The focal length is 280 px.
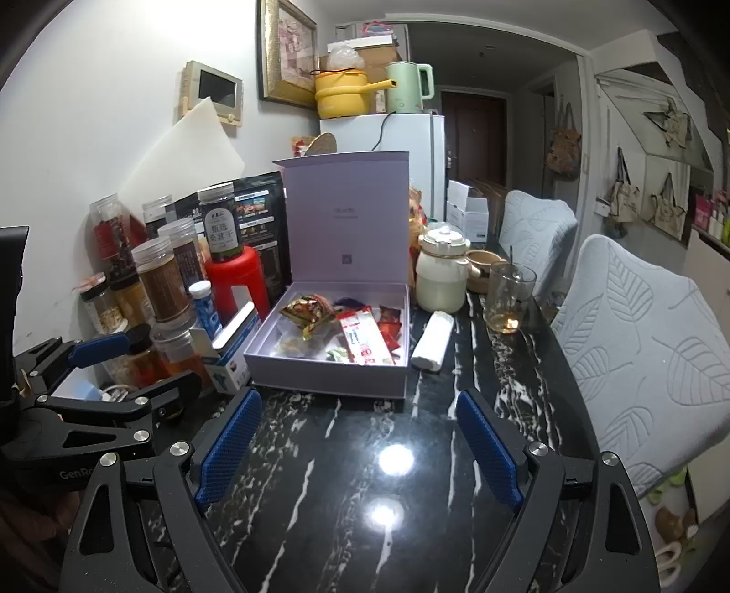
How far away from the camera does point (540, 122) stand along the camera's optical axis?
206.2cm

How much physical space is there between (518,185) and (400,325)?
3533mm

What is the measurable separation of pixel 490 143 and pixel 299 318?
388.8 cm

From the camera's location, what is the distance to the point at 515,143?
8.919 ft

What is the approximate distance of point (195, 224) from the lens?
442 mm

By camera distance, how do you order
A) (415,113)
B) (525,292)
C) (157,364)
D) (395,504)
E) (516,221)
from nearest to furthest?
1. (395,504)
2. (157,364)
3. (525,292)
4. (516,221)
5. (415,113)

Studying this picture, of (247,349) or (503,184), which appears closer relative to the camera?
(247,349)

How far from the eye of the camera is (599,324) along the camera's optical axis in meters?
0.354

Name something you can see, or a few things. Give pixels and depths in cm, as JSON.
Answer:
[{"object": "yellow pot", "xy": [342, 91], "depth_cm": 84.0}, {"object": "dark-labelled jar", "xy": [221, 224], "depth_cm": 36.6}]

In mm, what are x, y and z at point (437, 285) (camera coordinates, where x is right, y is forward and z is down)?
(136, 474, -45)

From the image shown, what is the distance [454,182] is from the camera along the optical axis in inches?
35.10

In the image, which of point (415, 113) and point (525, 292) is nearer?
point (525, 292)

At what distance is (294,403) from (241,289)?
18.8 centimetres

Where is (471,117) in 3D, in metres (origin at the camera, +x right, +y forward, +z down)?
(1.491, 2.860, -2.584)

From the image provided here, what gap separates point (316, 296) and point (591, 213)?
1990 millimetres

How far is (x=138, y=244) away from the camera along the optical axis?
0.387 metres

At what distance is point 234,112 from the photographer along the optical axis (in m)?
0.556

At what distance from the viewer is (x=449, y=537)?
0.632 ft
